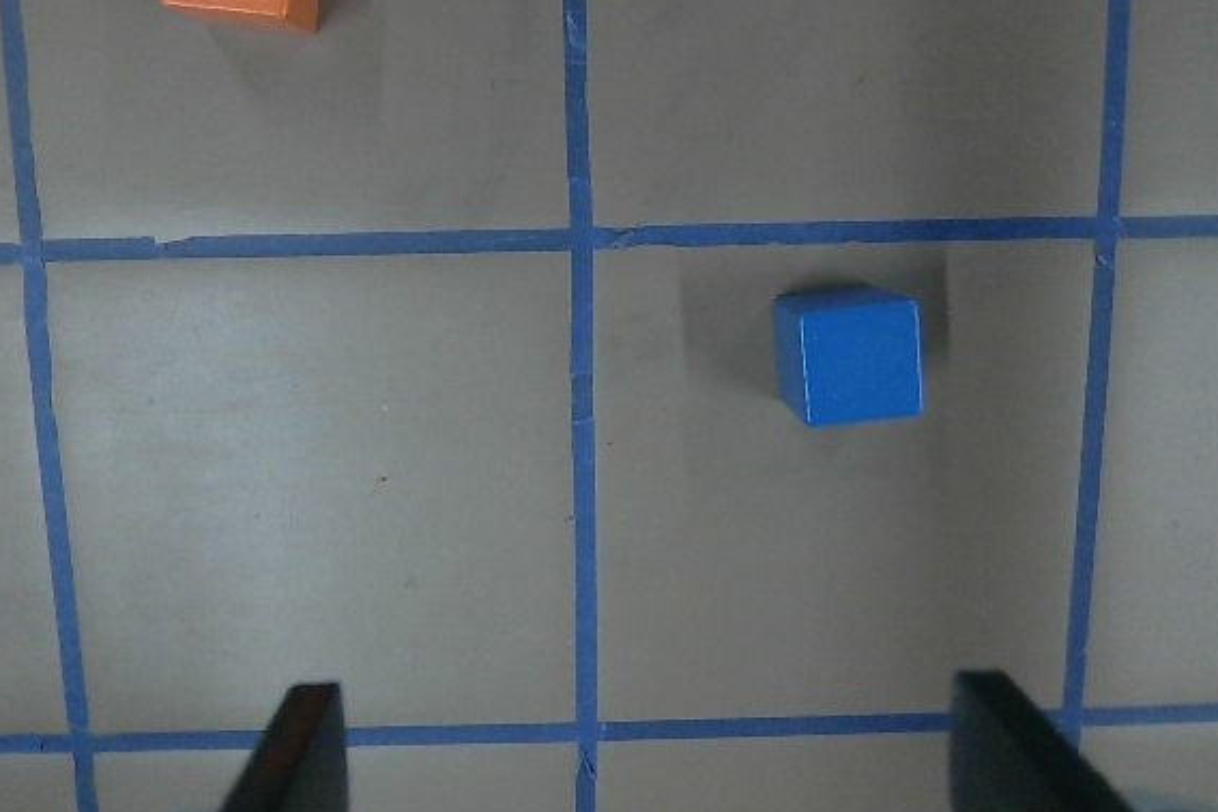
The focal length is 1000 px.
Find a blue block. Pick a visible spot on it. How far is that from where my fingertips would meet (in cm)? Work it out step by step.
Where the fingertips would meet: pixel (640, 699), depth ≈ 16.0 cm
Blue block: pixel (847, 340), depth ≈ 40.3 cm
Forward = object depth - fingertip depth = 40.3 - 16.0 = 24.3 cm
Right of the fingertips ≈ 10.1 cm
Down from the fingertips ≈ -5.7 cm
Total distance = sqrt(forward^2 + right^2 + down^2) = sqrt(24.3^2 + 10.1^2 + (-5.7)^2) = 26.9 cm
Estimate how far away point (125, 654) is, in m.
0.474
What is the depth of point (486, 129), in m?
0.438
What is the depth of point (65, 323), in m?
0.449
